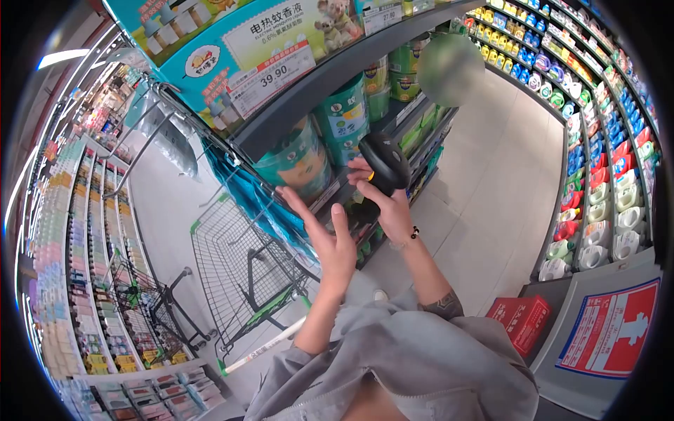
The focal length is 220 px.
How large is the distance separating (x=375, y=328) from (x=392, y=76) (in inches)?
24.11

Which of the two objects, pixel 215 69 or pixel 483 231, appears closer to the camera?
pixel 215 69

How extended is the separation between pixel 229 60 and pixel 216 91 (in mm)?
30

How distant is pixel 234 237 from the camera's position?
1327 millimetres

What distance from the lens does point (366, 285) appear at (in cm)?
147.0

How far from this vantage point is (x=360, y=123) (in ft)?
1.294

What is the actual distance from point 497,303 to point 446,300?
1477mm

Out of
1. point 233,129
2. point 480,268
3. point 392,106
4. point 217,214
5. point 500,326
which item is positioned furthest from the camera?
point 480,268

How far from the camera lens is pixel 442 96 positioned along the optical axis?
29.78 inches

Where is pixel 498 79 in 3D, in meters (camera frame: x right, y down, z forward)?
(1.854, -1.565, 1.620)

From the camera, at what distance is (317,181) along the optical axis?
40.2 cm

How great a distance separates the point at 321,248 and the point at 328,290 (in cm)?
7.8

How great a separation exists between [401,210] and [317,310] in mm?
220

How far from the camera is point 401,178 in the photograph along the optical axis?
0.301 meters

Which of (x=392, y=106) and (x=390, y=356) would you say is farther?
(x=392, y=106)

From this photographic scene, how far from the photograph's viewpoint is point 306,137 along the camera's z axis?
12.12 inches

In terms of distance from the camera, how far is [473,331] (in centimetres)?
28.4

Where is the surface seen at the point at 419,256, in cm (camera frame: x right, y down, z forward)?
(13.8, 7.3, 34.8)

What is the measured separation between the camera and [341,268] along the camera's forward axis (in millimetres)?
310

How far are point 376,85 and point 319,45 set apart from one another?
0.265 m

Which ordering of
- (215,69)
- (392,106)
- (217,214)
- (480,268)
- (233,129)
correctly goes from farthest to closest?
(480,268) → (217,214) → (392,106) → (233,129) → (215,69)

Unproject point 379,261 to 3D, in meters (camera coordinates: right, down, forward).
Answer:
(0.275, 0.316, 1.421)
